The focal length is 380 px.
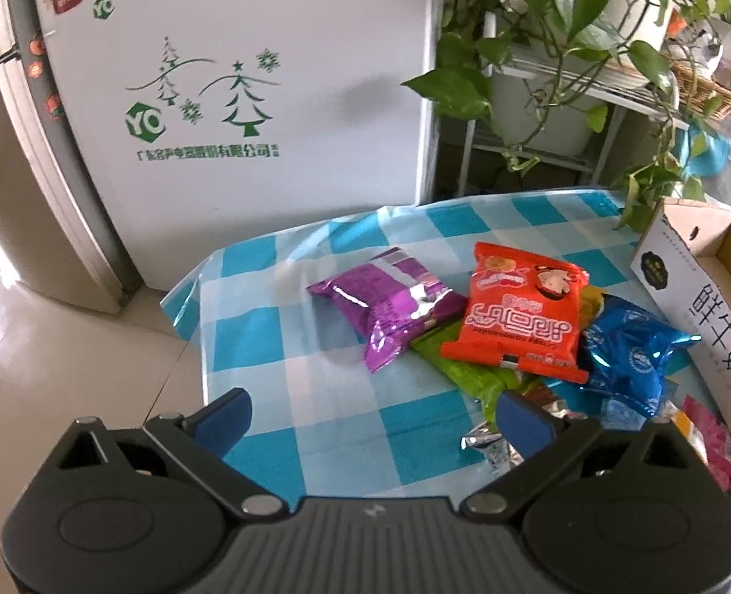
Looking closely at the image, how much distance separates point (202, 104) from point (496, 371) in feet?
1.284

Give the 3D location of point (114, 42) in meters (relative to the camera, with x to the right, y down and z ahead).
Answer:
(-0.296, -0.300, 0.300)

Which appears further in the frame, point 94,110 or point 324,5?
point 94,110

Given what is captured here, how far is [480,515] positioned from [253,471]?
7.68 inches

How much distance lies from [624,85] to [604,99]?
7.6cm

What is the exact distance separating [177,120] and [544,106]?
40.1 centimetres

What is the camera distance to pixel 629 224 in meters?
0.377

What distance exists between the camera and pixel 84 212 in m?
0.529

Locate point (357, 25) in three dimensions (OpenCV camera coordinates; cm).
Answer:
(-0.8, -23.4, 27.0)

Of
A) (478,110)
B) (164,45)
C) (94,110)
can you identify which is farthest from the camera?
(94,110)

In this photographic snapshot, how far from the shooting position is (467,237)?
373mm

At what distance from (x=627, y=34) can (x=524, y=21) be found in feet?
0.550

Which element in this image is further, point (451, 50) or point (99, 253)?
point (99, 253)

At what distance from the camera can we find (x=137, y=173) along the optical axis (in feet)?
1.485

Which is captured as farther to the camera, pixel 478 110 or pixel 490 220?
pixel 490 220

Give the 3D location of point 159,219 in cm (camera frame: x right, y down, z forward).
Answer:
(-31.5, -11.9, 51.6)

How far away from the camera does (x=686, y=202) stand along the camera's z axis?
274mm

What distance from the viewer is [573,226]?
39.0 cm

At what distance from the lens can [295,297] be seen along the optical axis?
315 mm

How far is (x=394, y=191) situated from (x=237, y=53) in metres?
0.222

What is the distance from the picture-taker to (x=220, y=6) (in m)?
0.267

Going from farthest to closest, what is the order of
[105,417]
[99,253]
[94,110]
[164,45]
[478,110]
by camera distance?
[99,253] → [105,417] → [94,110] → [164,45] → [478,110]

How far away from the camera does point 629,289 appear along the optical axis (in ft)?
1.026
